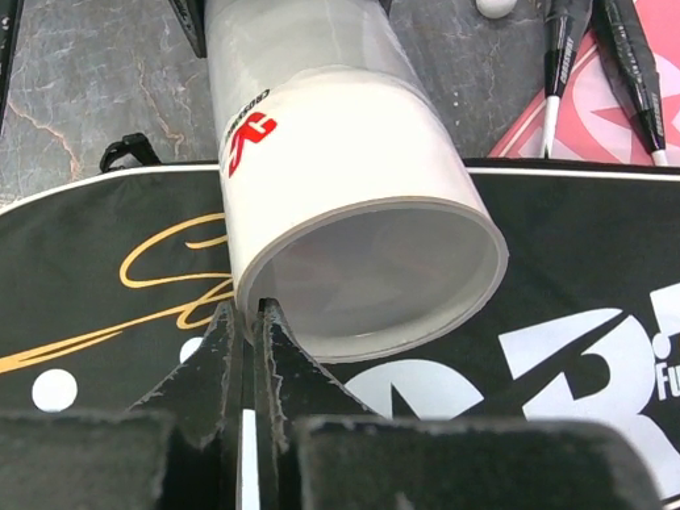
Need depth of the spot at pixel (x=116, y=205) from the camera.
285 mm

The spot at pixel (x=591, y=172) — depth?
329 mm

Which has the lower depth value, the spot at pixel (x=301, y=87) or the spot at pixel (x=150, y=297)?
the spot at pixel (x=301, y=87)

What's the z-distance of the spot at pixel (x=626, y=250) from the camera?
327 mm

